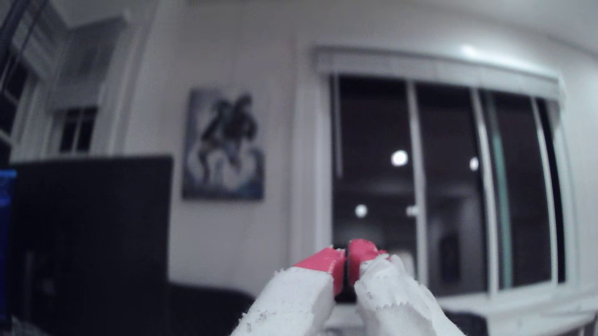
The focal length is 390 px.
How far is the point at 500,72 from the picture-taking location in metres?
1.064

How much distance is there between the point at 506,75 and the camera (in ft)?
3.488

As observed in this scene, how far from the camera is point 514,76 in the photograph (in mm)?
1064
